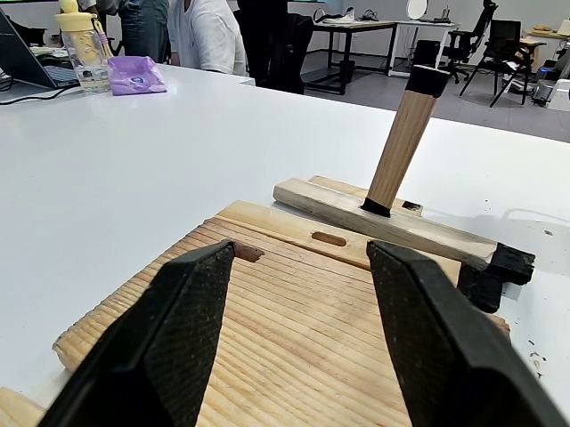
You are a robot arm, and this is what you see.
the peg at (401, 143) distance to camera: 22.6 cm
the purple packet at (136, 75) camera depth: 63.4 cm
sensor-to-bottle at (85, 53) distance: 60.1 cm
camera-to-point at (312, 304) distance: 17.8 cm
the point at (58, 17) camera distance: 54.7 cm
